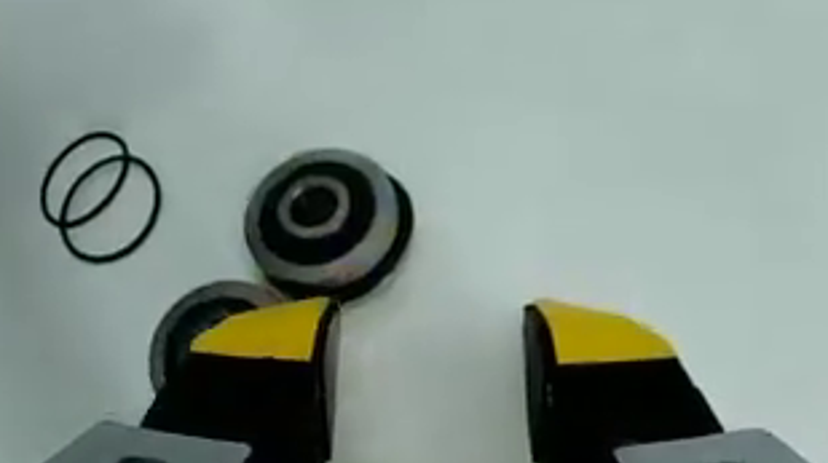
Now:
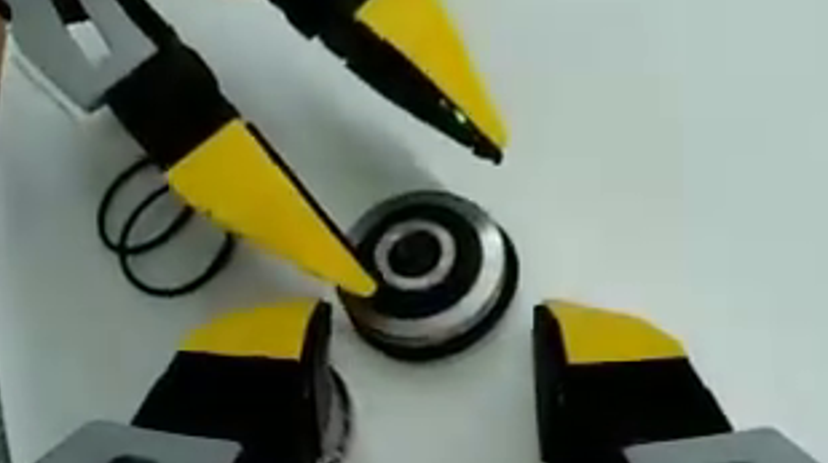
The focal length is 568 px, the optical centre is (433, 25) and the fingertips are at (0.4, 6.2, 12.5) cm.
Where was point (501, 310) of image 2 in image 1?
[395, 256]
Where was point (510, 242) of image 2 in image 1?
[405, 194]
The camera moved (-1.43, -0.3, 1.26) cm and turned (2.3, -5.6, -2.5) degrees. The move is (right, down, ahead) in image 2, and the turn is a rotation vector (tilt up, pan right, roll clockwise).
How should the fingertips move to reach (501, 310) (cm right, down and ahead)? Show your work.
Same point in image 1: (395, 256)
Lens distortion: too large to triangulate
Depth ≈ 11.8 cm
Right of the camera ≈ 1.6 cm
Down from the camera ≈ 6.5 cm
From the fingertips = (right, down, depth) - fingertips = (1.6, 6.5, 11.8) - (0.4, 6.2, 12.5) = (1.2, 0.3, -0.7) cm
Between the fingers? yes
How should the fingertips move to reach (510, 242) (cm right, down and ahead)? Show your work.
Same point in image 1: (405, 194)
Lens distortion: too large to triangulate
Depth ≈ 13.1 cm
Right of the camera ≈ 1.9 cm
Down from the camera ≈ 5.3 cm
From the fingertips = (right, down, depth) - fingertips = (1.9, 5.3, 13.1) - (0.4, 6.2, 12.5) = (1.5, -0.9, 0.6) cm
Between the fingers? maybe
